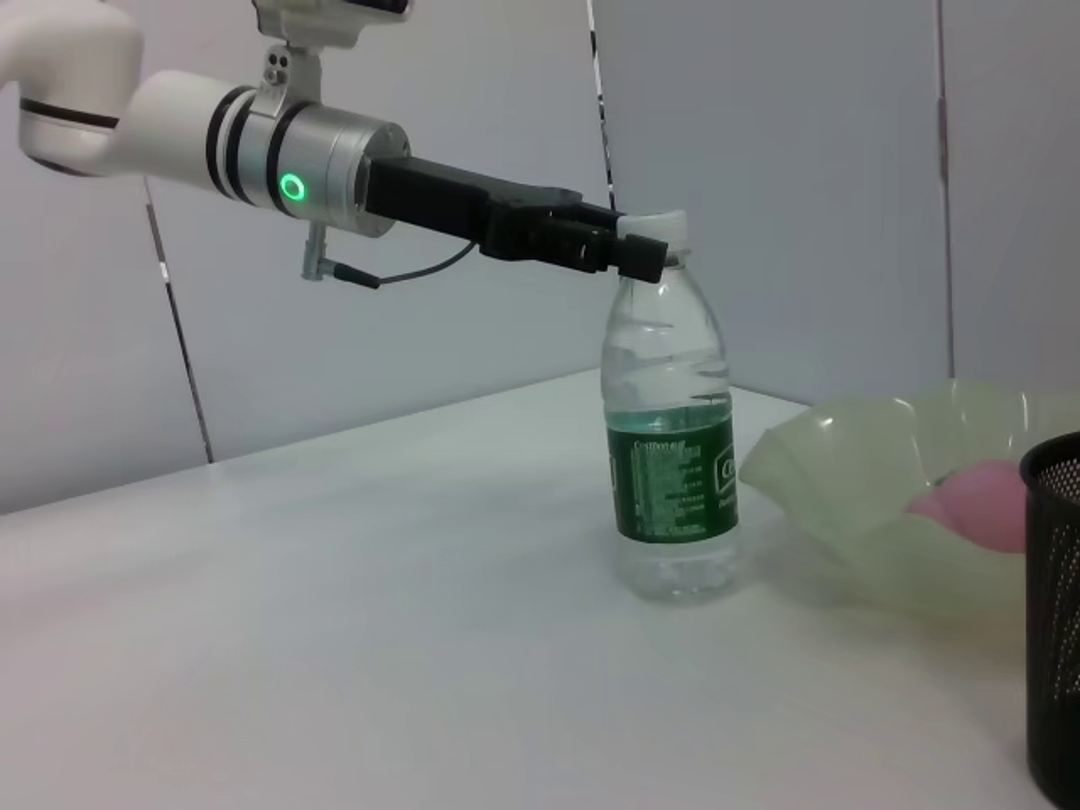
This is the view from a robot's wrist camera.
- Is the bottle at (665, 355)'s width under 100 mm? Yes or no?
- yes
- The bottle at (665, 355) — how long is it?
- Probably 180 mm.
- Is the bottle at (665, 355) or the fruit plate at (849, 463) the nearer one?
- The bottle is nearer the lens.
